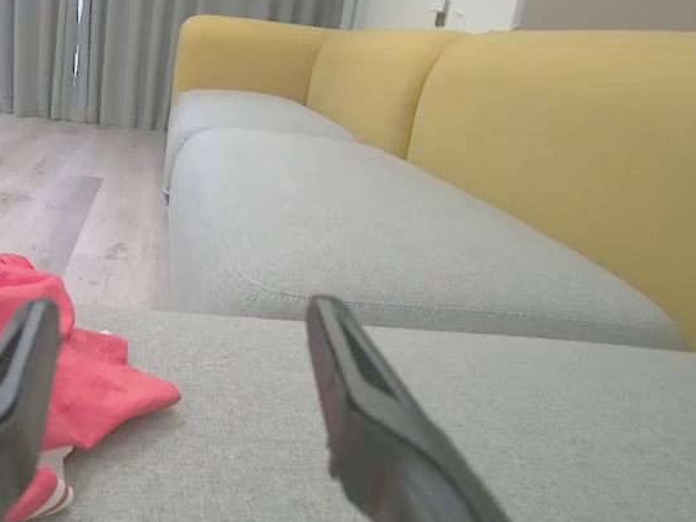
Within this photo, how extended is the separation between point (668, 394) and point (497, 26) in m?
1.76

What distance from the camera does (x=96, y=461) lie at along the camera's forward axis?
27.9cm

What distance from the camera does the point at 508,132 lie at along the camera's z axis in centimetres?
134.3

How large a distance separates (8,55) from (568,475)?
368.0cm

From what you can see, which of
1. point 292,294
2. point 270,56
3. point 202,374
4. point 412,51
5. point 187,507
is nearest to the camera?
point 187,507

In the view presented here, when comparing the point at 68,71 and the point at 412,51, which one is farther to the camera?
the point at 68,71

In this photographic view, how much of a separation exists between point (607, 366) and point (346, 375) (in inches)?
19.51

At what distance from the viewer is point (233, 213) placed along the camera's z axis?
887 millimetres

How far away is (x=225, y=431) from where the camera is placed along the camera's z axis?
327 millimetres

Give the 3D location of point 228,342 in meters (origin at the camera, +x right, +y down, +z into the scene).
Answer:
(-0.083, 0.058, 0.436)

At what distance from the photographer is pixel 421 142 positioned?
1733 millimetres

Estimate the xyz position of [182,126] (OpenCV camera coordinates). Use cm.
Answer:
(-50.1, -41.9, 188.1)

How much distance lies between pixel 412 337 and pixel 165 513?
293 mm

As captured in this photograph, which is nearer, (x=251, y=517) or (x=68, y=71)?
(x=251, y=517)

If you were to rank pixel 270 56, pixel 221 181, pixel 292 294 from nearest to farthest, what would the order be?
1. pixel 292 294
2. pixel 221 181
3. pixel 270 56

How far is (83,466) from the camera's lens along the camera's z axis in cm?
27.4

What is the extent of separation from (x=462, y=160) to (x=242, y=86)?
155.9 centimetres

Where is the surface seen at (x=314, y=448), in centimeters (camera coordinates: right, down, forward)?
(-1.8, 9.8, 33.2)

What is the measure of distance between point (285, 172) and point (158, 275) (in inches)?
22.55

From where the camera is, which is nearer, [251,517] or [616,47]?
[251,517]

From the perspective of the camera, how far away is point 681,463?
405 millimetres

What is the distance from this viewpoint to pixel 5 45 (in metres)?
3.16

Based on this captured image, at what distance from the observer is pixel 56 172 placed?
2227 millimetres
